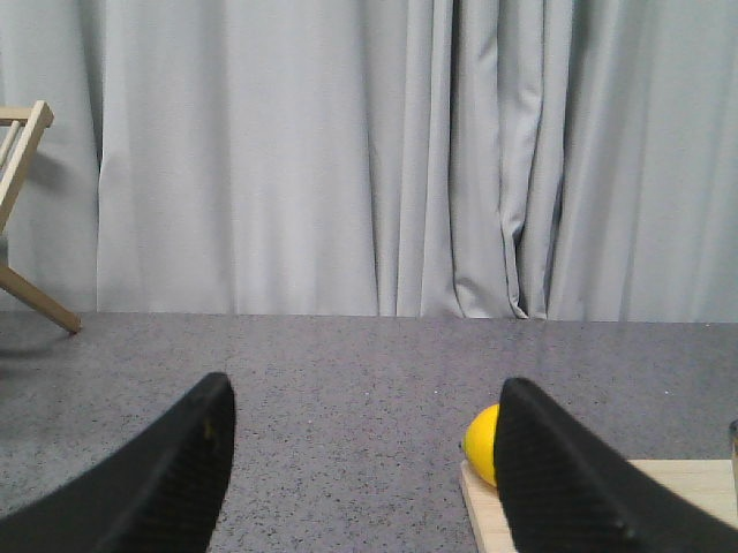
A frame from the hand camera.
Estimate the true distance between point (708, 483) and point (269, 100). Around 59.3 cm, point to point.
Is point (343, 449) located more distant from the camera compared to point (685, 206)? Nope.
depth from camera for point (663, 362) Roughly 68.2 cm.
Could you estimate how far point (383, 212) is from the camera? Close to 76.1 cm.
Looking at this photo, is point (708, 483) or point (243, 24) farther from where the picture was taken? Probably point (243, 24).
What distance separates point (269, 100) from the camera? About 70.4 cm.
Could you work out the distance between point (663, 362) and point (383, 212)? roughly 38.7 cm
